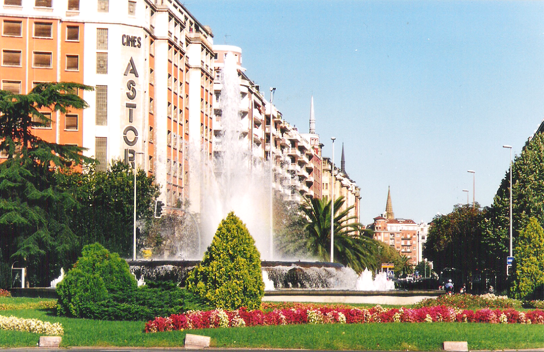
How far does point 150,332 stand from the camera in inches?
827

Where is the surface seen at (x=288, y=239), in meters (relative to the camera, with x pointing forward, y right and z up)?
(61.38, 1.18, -4.63)

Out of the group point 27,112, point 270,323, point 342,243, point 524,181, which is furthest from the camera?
point 342,243

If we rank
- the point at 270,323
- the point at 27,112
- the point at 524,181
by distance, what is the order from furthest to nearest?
the point at 524,181, the point at 27,112, the point at 270,323

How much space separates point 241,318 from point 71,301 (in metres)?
5.52

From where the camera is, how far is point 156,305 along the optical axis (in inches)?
917

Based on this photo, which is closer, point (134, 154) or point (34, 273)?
point (34, 273)

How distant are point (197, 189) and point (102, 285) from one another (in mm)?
51271

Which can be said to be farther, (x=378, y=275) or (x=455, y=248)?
(x=455, y=248)

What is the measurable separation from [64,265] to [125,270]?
1396cm

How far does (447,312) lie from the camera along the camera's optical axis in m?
23.2

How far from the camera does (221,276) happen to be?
23297 millimetres

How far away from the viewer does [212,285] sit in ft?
76.5

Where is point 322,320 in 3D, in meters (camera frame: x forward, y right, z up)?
(22.39, 1.33, -3.83)

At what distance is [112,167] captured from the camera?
6269 centimetres

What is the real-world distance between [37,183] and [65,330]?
665 inches

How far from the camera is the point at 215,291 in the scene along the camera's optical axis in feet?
75.9

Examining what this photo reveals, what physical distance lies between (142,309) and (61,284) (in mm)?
3169

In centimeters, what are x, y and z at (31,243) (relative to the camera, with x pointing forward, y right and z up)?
(3581, -1024, -286)

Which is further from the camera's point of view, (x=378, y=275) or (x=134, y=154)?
(x=134, y=154)

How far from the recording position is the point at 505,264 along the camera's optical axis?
54.1 meters

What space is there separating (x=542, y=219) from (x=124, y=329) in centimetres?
3652

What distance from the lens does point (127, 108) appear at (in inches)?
2899
